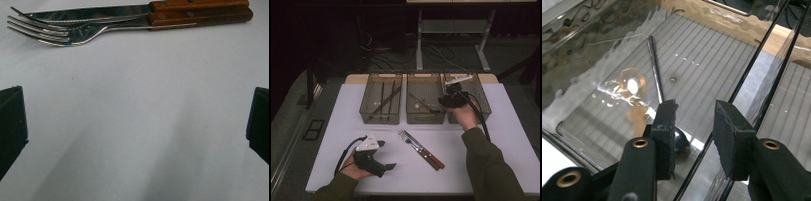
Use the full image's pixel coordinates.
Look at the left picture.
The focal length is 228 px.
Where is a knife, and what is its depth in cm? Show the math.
Pixel: (103, 10)
Edges: (36, 19), (248, 2)
Apparent size = sqrt((248 - 36)^2 + (19 - 2)^2) = 213 px
Real size ≈ 18.5 cm
Distance = focal length * real size / apparent size = 228 * 18.5 / 213 = 19.8 cm
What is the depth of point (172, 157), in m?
0.127
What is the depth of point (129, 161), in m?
0.123
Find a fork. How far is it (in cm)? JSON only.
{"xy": [51, 33], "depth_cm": 17.0}
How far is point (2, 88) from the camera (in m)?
0.141
